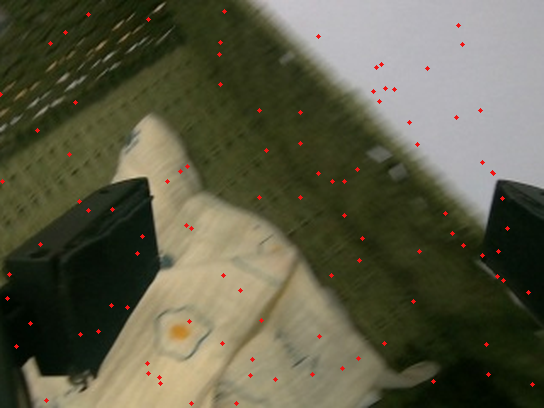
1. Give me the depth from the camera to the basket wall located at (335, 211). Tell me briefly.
8.7 inches.
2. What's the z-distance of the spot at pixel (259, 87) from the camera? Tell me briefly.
7.7 inches.
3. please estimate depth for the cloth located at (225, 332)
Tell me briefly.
7.6 inches.
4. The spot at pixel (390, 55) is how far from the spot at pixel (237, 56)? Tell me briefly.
Best guess: 5.1 inches.
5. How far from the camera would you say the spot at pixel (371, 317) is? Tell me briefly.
Approximately 8.2 inches.
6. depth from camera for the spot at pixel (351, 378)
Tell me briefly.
Estimated at 7.2 inches.
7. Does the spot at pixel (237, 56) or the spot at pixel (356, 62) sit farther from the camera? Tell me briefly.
The more distant is the spot at pixel (356, 62).
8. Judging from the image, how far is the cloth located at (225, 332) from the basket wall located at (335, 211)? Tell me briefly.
Roughly 3.6 inches in a straight line.
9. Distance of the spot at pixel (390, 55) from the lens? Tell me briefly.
10.4 inches from the camera.
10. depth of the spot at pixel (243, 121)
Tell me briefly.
Approximately 10.2 inches.
